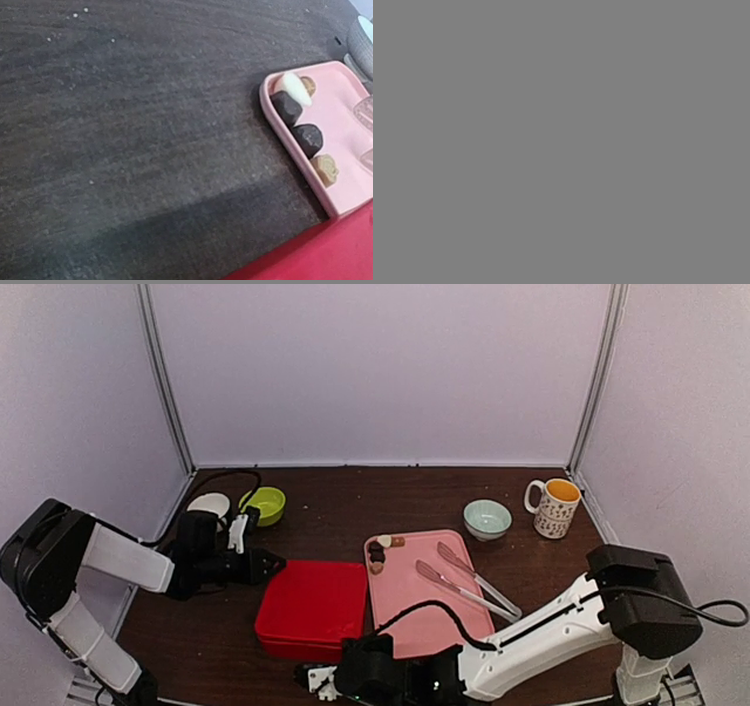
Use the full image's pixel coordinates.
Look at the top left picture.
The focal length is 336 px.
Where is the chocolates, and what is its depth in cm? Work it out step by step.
Pixel: (307, 133)
Endpoints: (301, 124), (318, 152)
Size in the image = sqrt((318 - 301)^2 + (152 - 124)^2) = 33 px
Actual size: about 2.5 cm
Distance = focal length * actual size / size in the image = 336 * 2.5 / 33 = 25.5 cm
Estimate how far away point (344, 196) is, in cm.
26.8
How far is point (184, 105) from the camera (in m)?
0.219
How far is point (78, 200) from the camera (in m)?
0.155
